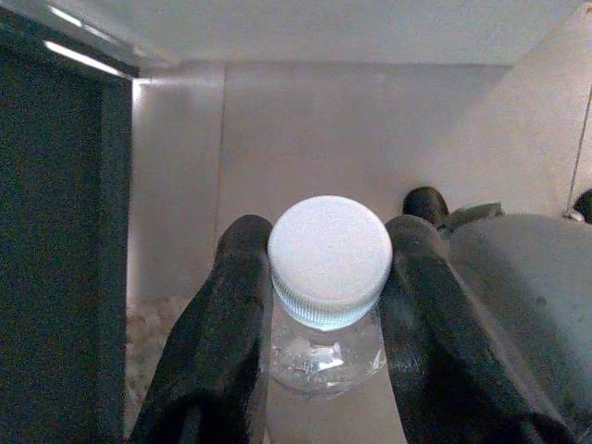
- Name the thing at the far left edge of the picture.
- a dark panel
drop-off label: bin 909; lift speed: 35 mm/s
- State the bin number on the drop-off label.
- bin 909
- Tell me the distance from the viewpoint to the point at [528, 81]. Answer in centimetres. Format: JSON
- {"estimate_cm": 56.9}
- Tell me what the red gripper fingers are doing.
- The gripper fingers are black, not red, and they are holding a capped container.
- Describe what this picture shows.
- Two black gripper fingers hold a clear container with a white ribbed cap above a pale floor, with a dark panel on the left and a grey rounded object on the right.
